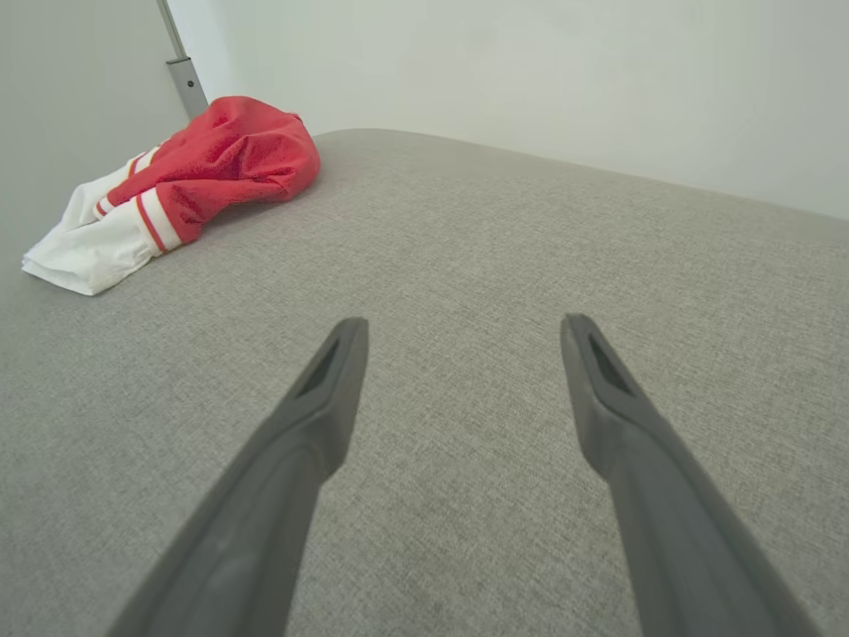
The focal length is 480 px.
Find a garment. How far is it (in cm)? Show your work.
Position in the image: (172, 186)
Opposite edges: (22, 264), (303, 124)
Size in pixels = sqrt((303 - 22)^2 + (264 - 124)^2) = 314 px
Actual size: about 21.7 cm
Distance = focal length * actual size / size in pixels = 480 * 21.7 / 314 = 33.2 cm
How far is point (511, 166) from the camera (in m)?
0.40
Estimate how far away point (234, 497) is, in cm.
6.7
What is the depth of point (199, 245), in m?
0.32
